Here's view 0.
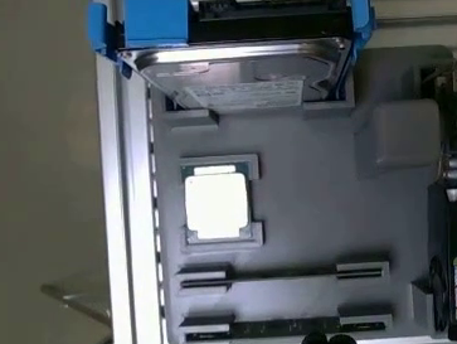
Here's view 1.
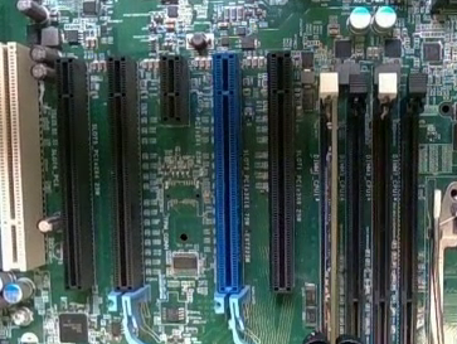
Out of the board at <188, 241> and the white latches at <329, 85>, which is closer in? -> white latches
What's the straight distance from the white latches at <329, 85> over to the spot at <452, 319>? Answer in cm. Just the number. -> 10.2
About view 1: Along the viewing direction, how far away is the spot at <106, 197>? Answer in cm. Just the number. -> 20.6
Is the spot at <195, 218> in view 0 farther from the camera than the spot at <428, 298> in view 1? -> yep
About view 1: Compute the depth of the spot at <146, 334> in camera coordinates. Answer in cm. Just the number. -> 20.4
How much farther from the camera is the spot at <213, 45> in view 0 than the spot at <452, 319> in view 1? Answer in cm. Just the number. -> 2.9
